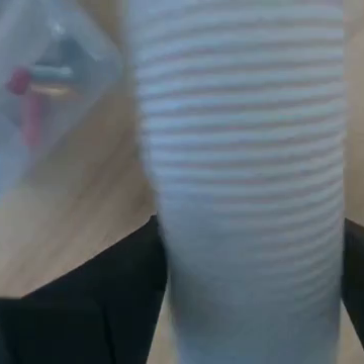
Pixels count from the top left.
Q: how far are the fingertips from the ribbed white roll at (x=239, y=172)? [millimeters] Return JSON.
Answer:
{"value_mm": 42}
